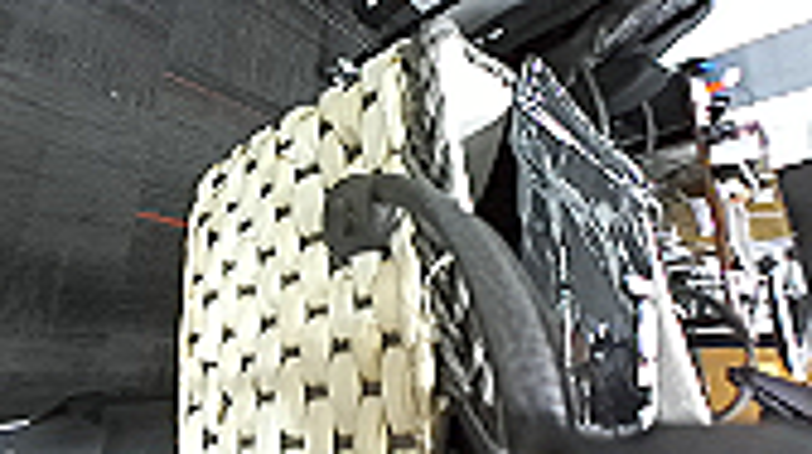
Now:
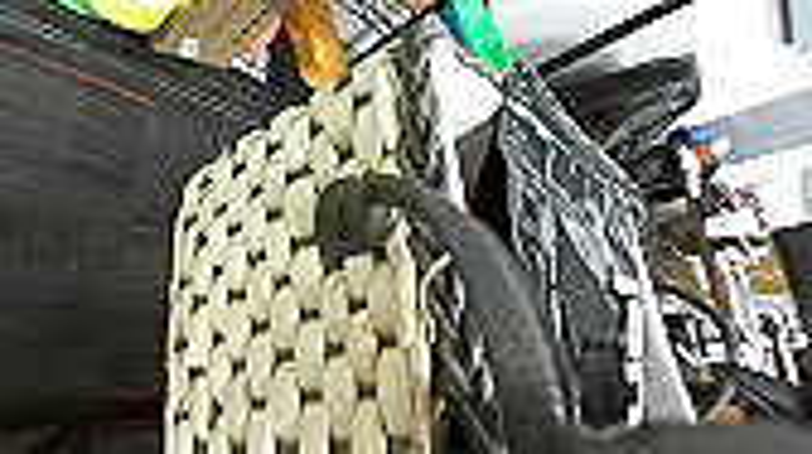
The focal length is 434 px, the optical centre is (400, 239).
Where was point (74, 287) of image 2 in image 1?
[115, 119]
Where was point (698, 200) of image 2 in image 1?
[705, 128]
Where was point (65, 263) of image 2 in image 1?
[107, 95]
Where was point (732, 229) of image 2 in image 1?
[734, 157]
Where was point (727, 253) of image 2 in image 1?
[728, 185]
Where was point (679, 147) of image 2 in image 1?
[689, 78]
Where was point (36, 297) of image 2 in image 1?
[82, 119]
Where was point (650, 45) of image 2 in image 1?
out of view
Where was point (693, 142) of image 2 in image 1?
[703, 74]
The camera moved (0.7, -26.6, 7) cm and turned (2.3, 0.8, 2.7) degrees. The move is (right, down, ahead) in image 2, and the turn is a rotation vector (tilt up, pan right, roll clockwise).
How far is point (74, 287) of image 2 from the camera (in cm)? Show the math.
Match in image 1: (115, 119)
Lens distortion: small
Corrected for the turn = (115, 119) rotated by (-2.3, -0.8, -2.7) degrees = (104, 150)
Disparity in y = 150 - 287 = -137 px
Pixels from centre = 150 - 239 = -89 px
Depth = (focal length * move down - pixels from centre * move ahead) / disparity = (434 * (-26.6) - (-89) * 7) / (-137) = (-11544.4 - (-623)) / (-137) = -10921.4 / (-137) = 79.7 cm
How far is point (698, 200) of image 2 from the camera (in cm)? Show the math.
Match in image 1: (705, 128)
Lens distortion: small
Corrected for the turn = (705, 128) rotated by (-2.3, -0.8, -2.7) degrees = (688, 134)
Disparity in y = 134 - 200 = -66 px
Pixels from centre = 134 - 239 = -105 px
Depth = (focal length * move down - pixels from centre * move ahead) / disparity = (434 * (-26.6) - (-105) * 7) / (-66) = (-11544.4 - (-735)) / (-66) = -10809.4 / (-66) = 163.8 cm
